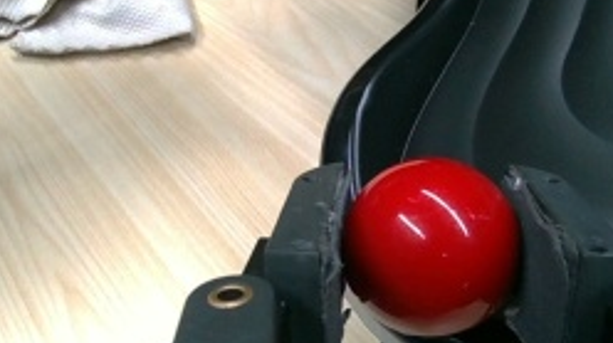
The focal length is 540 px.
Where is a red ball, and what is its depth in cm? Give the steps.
Pixel: (428, 225)
Edge pixels: (431, 159), (431, 334)
Span in pixels = 334 - 159 = 175 px
True span ~ 3.0 cm
Distance from the camera = focal length * true span / span in pixels = 540 * 3.0 / 175 = 9.3 cm
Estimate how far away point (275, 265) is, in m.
0.075
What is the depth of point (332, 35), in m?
0.327
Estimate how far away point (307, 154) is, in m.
0.278
